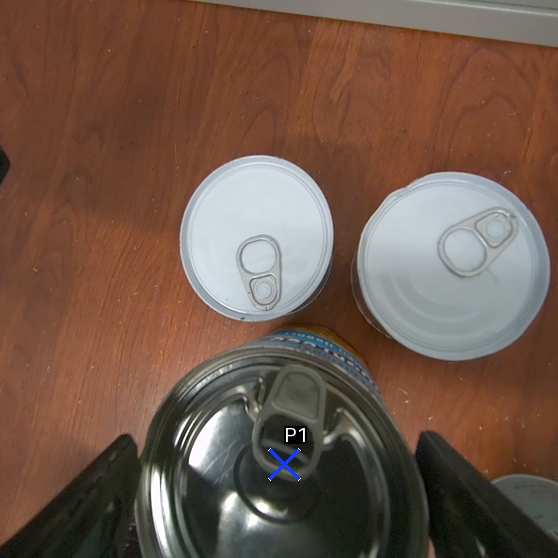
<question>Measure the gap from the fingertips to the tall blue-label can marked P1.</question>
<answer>0.5 cm</answer>
